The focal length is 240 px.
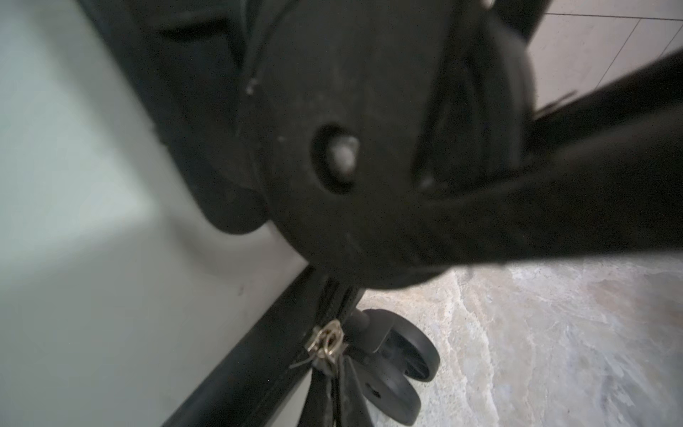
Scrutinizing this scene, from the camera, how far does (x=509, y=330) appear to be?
208 mm

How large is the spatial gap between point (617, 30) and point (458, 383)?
0.487m

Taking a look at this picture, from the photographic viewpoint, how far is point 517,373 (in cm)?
18.7

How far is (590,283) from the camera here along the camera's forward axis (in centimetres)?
23.6

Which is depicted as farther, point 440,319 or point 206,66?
point 440,319

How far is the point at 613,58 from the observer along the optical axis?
1.124 feet

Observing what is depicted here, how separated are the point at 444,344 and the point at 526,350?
0.066 meters

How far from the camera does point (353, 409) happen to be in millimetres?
63

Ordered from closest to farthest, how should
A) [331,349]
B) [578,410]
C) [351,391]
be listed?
[351,391]
[331,349]
[578,410]

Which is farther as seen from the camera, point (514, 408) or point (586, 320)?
point (586, 320)

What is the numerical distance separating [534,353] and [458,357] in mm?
63

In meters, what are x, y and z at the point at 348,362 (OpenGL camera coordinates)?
(0.006, -0.045, -0.083)

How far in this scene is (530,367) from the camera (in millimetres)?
189

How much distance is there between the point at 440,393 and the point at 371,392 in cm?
6.1

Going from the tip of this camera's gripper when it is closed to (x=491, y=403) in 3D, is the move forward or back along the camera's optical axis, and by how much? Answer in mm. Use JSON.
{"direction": "forward", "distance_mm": 80}

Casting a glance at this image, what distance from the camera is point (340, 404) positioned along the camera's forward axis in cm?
6.5

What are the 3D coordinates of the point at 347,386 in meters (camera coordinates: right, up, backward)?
(0.005, -0.045, -0.072)

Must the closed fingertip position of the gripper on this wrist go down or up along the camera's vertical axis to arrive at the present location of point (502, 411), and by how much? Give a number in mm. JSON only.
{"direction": "down", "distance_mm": 73}

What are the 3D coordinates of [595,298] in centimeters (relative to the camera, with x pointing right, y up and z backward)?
(25.0, -6.4, -22.5)

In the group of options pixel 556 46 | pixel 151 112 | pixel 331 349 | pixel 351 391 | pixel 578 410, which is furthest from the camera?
pixel 556 46

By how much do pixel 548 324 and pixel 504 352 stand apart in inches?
2.07

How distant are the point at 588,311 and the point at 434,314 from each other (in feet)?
0.460

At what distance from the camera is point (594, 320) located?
0.212 m

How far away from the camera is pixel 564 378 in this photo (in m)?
0.183

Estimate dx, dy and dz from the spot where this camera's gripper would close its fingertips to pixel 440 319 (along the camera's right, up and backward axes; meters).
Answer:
(0.100, -0.029, -0.122)

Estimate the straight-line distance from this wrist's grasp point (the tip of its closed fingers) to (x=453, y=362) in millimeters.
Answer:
150

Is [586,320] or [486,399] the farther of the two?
[586,320]
